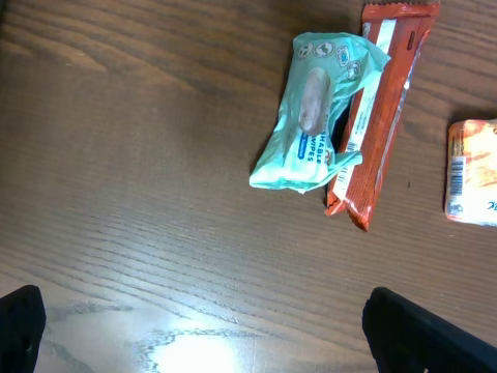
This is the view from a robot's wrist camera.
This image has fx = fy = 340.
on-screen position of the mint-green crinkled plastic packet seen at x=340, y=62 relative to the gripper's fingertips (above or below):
above
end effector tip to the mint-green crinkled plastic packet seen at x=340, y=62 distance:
19.4 cm
